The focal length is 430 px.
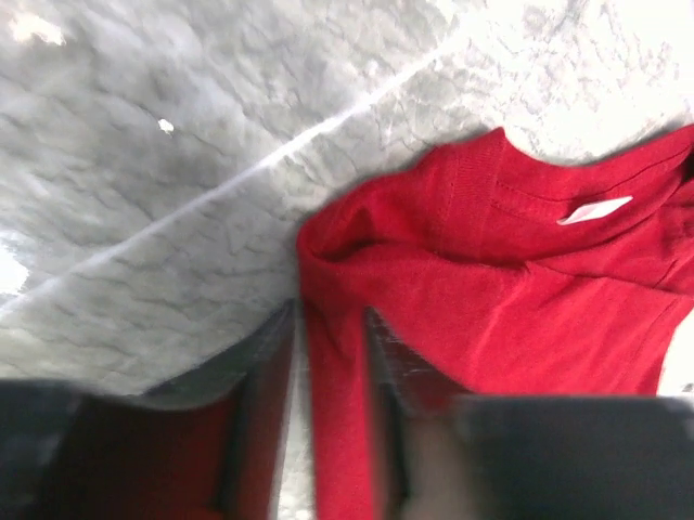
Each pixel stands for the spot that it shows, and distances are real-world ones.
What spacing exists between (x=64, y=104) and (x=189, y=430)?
95mm

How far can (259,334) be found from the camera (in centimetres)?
11.0

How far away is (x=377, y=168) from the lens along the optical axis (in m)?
0.149

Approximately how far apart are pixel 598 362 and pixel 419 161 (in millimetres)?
201

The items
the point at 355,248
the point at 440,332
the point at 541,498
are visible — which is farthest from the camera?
the point at 440,332

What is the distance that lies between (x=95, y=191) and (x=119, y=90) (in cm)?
2.7

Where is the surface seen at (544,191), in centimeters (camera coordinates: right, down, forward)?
(8.7, -3.1, 18.5)

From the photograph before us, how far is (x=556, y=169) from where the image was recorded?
185mm

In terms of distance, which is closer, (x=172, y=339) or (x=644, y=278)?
(x=172, y=339)

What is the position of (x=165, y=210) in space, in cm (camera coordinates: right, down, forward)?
(-5.2, -1.5, 12.2)

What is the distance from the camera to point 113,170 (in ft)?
0.369

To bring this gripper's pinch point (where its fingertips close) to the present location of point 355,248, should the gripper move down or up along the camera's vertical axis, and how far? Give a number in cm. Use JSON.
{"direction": "up", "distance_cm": 2.3}

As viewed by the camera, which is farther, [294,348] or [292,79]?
[294,348]

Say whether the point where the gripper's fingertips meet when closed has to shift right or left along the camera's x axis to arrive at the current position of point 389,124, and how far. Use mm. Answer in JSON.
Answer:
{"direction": "right", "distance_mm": 21}

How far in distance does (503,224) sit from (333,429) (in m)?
0.111

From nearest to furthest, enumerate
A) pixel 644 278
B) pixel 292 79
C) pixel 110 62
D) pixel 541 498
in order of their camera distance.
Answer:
pixel 541 498 → pixel 110 62 → pixel 292 79 → pixel 644 278

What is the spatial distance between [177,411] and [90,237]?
3.55 inches

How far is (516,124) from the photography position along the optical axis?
6.77 inches

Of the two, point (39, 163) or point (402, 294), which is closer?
point (39, 163)

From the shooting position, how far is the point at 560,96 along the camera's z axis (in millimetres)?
178

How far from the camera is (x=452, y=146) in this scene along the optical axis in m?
0.158

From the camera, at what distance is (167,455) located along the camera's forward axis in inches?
1.98

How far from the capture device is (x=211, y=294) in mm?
137

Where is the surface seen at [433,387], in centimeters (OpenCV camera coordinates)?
(1.6, 2.3, 7.7)

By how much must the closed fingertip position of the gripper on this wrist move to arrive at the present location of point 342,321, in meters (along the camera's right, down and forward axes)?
(0.005, 0.003, 0.005)

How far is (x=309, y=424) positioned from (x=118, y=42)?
14.6cm

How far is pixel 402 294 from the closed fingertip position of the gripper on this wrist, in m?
0.031
